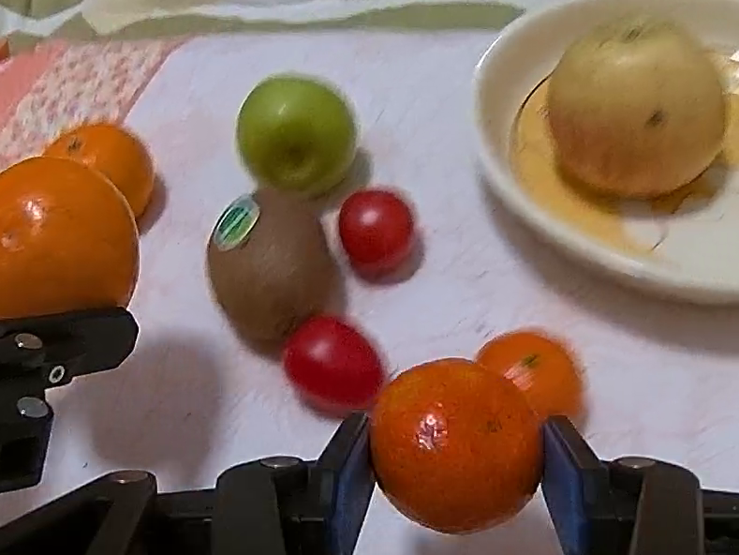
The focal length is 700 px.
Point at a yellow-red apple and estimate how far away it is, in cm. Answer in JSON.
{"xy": [640, 112], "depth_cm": 24.0}
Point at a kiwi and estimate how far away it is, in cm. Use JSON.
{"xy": [265, 265], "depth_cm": 23.5}
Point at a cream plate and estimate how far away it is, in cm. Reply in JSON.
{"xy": [697, 277], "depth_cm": 21.4}
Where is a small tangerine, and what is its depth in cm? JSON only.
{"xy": [458, 444], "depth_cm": 12.1}
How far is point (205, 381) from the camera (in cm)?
24.9
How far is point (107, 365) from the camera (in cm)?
17.5
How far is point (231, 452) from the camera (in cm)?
22.9
